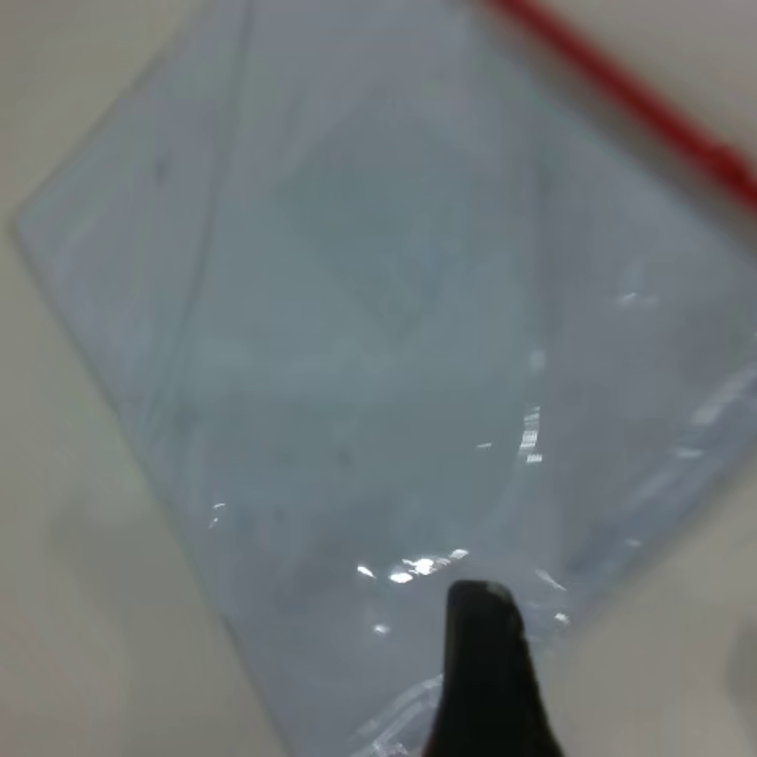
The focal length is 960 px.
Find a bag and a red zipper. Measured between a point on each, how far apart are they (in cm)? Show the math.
Bag: pixel (415, 314), depth ≈ 33.7 cm
Red zipper: pixel (651, 122), depth ≈ 30.7 cm
Offset in the image plane ≈ 9.2 cm
Depth offset = 33.7 - 30.7 = 3.0 cm
Distance = √(offset in the image plane² + depth offset²) = √(9.2² + 3.0²) = 9.7 cm
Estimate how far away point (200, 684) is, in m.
0.348
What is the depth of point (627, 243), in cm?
30.4
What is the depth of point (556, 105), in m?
0.327
